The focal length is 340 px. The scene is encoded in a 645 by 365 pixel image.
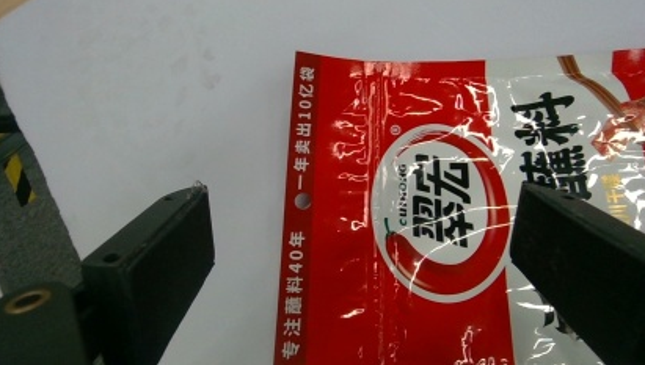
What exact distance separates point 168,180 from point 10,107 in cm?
14.7

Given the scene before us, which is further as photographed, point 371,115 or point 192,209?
point 371,115

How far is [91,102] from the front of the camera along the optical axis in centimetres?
23.1

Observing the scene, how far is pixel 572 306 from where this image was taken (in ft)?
0.251

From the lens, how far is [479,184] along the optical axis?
0.531 ft

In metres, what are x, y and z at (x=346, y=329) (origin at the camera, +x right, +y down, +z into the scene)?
(0.010, 0.066, 0.152)

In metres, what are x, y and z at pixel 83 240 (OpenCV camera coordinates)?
(-0.138, 0.034, 0.197)

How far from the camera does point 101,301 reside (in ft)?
0.202

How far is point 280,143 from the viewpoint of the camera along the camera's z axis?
0.196 m

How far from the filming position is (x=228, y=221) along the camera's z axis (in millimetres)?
186

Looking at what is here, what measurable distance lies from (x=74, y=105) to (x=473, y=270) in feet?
0.876

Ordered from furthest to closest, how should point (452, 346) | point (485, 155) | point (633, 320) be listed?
point (485, 155)
point (452, 346)
point (633, 320)

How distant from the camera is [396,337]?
14.8 centimetres

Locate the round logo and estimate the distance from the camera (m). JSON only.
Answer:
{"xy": [440, 204], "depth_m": 0.163}

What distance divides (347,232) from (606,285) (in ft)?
0.349

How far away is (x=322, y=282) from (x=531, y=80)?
14.7cm

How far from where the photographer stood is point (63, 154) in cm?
22.0

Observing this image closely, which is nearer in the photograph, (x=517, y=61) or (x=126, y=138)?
(x=517, y=61)
